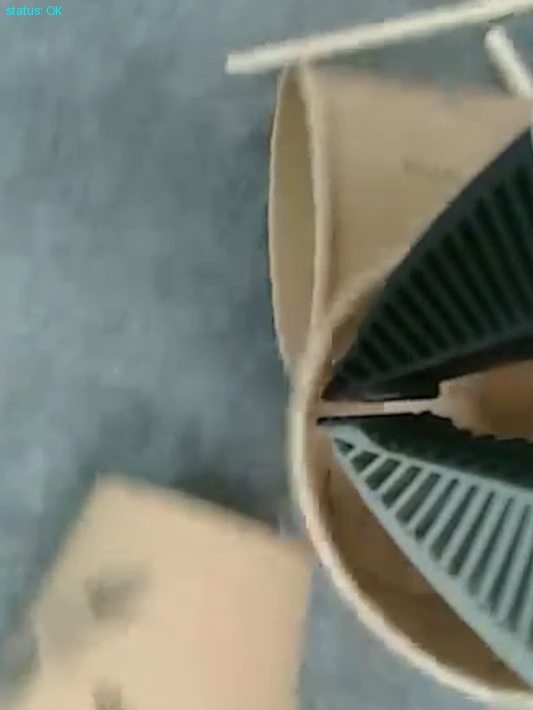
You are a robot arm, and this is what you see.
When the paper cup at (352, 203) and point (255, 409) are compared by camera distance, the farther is point (255, 409).
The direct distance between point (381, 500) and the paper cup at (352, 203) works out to 0.06 metres.
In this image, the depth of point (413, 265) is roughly 0.11 metres.
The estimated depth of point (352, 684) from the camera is 0.20 metres.
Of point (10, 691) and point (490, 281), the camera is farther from point (10, 691).
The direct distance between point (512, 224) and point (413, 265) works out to 0.02 metres.
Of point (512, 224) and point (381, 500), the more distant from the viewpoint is point (381, 500).
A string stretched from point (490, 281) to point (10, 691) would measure 0.12 metres.
